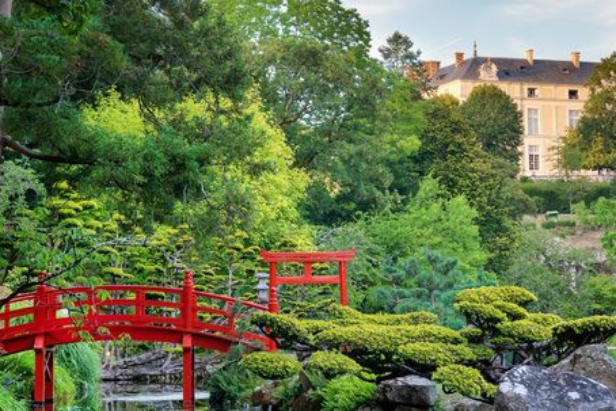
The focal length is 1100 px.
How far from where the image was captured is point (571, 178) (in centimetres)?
6251

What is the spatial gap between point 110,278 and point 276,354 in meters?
10.4

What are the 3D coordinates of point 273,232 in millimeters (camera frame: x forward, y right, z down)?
(28724, -899, 705)

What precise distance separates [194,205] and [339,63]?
17.5 meters

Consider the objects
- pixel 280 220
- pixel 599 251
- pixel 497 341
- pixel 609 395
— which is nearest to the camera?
pixel 609 395

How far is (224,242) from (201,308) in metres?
4.57

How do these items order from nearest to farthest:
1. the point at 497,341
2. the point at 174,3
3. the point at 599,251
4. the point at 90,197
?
1. the point at 497,341
2. the point at 174,3
3. the point at 90,197
4. the point at 599,251

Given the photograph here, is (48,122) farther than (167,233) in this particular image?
No

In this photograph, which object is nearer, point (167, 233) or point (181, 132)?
point (181, 132)

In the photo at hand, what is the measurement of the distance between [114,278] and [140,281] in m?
0.79

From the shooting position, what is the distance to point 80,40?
16414mm

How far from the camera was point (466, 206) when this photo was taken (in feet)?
117

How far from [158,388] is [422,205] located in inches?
568

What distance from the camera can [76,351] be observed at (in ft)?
71.6

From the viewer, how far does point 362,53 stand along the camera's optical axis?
39767 mm

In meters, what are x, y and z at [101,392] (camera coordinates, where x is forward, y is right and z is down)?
(23.21, -4.33, 3.92)

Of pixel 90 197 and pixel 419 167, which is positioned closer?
pixel 90 197

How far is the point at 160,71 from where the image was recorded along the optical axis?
19913 mm

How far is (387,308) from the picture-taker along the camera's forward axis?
2431cm

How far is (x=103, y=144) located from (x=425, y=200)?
22.5 m

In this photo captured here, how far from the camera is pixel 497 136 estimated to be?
64.6 m

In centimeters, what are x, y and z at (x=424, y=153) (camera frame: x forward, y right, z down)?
(4158, 439, -195)

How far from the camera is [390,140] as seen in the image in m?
39.7
